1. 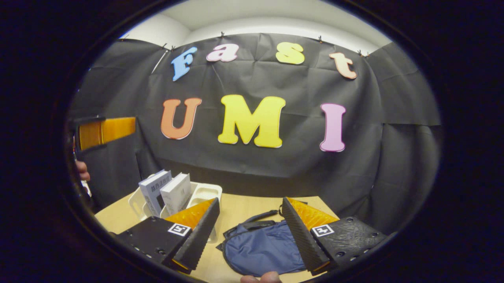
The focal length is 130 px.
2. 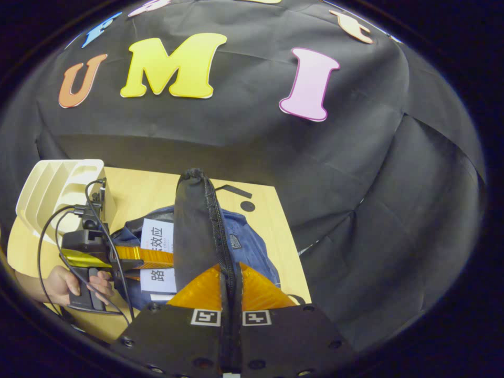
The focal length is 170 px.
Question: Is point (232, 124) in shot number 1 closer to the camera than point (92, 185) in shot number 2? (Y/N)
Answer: N.

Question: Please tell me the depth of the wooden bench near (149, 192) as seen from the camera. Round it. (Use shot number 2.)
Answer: 0.57 m.

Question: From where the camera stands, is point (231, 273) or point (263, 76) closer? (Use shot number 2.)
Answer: Point (231, 273).

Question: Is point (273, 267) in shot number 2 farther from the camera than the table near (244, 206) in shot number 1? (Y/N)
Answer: N.

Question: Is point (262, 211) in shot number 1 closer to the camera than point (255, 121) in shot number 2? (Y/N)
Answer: N.

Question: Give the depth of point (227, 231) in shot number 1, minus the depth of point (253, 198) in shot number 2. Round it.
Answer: -0.25 m.

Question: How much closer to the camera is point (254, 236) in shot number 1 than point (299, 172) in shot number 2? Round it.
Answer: 0.30 m.

